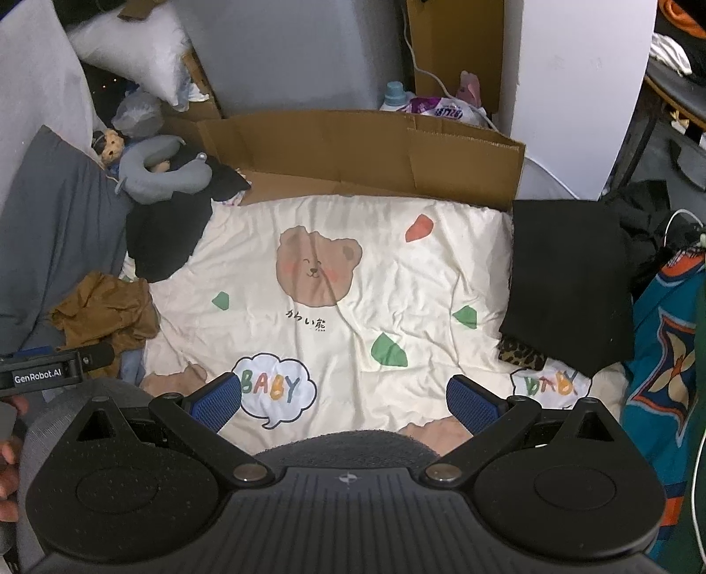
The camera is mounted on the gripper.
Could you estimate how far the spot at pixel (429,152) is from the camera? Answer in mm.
The depth is 618 millimetres.

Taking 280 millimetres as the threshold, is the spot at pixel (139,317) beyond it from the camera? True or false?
True

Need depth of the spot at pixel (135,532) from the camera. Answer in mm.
Close to 33 millimetres.

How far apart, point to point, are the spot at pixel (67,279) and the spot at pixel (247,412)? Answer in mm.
Close to 623 millimetres.

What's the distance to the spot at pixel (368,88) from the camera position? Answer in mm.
Depth: 633 millimetres.

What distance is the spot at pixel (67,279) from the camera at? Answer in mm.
I'd estimate 632 millimetres.

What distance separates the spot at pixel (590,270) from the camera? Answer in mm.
About 493 millimetres.

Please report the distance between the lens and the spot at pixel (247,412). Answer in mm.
Estimated at 556 millimetres.

